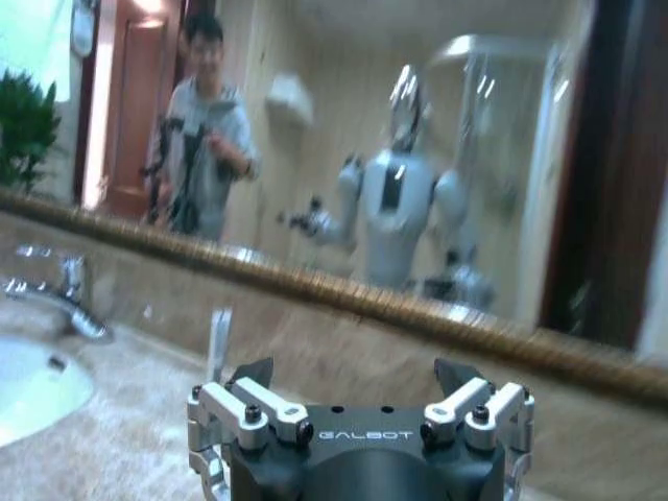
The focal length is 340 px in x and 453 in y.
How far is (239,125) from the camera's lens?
1837 mm

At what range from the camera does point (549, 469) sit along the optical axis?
0.497 m

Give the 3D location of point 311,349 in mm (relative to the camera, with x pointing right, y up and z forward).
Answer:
(-45, -124, 611)

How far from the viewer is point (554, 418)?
19.52 inches

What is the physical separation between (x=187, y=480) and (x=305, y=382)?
0.829 feet

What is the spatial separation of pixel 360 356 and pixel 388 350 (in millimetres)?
49

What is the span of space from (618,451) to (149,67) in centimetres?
280.4

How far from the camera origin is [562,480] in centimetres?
49.2

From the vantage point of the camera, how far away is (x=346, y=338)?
23.30 inches

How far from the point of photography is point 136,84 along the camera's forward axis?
238.1cm

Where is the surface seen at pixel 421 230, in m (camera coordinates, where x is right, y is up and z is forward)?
(0.343, 0.081, 1.388)

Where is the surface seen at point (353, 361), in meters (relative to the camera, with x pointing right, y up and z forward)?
(0.028, -0.135, 0.587)

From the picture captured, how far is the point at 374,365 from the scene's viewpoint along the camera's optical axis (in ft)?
1.891

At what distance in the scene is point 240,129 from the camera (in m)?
1.844

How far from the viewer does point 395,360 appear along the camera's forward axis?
1.857 feet
